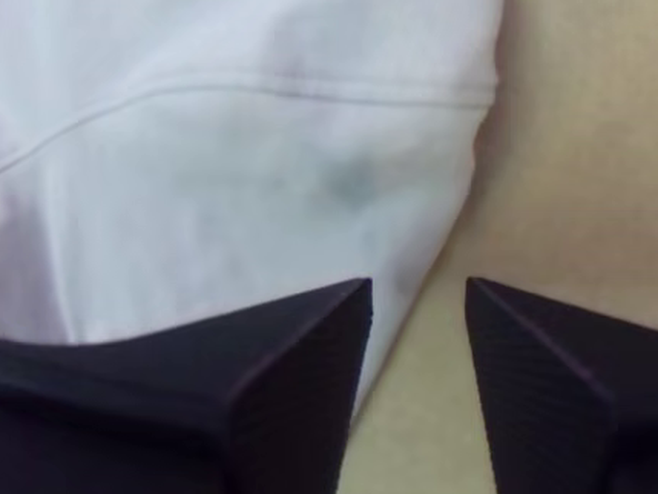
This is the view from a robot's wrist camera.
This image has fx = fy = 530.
Camera-wise, the spot at pixel (649, 155) or the spot at pixel (151, 144), which is closer? -> spot at pixel (649, 155)
Pick the farther one: the spot at pixel (19, 306) or the spot at pixel (255, 95). -> spot at pixel (19, 306)
is the spot at pixel (313, 65) nearer to camera compared to the spot at pixel (108, 218) -> Yes.
What's the z-distance of the spot at pixel (391, 367) from the camera, in centimeters? Digits only. -> 14.0
dist the spot at pixel (19, 306) to the spot at pixel (649, 155), in centimeters? Digits only. -> 21.8
Checking: how far is the spot at pixel (255, 95) from the spot at pixel (108, 218), in centimeters? Digits only. -> 6.9
